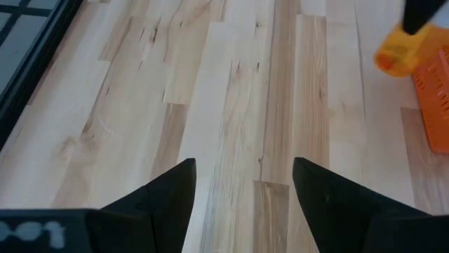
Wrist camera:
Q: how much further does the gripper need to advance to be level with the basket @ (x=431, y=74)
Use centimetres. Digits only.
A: 16.8
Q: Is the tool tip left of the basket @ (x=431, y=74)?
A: yes
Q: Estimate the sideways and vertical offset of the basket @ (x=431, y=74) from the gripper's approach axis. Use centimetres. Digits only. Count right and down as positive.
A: (22.5, -2.5)
